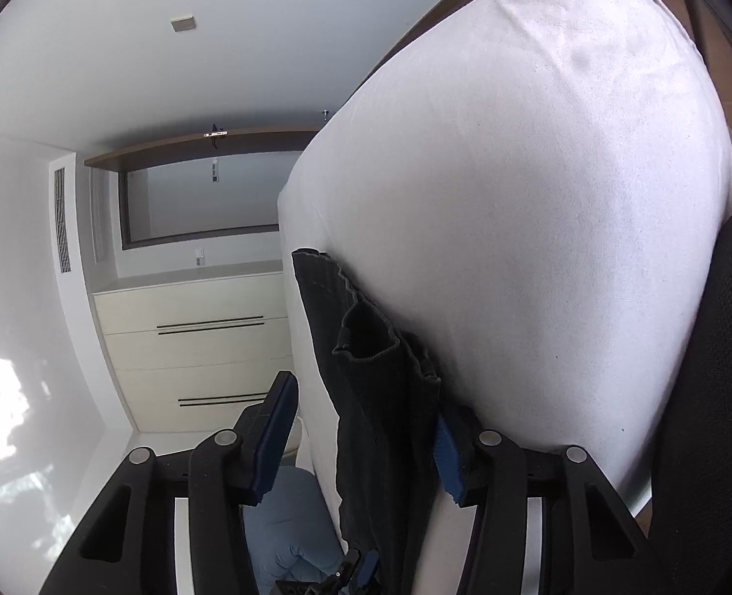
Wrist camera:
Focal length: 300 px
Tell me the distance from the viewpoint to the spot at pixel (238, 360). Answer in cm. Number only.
246.4

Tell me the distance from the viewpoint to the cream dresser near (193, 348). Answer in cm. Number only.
230.2

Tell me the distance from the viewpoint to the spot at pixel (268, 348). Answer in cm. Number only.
254.1

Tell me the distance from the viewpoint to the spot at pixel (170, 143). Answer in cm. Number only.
168.7

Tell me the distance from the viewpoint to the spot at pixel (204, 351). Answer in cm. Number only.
234.4

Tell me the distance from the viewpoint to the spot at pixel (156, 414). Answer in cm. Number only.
224.2

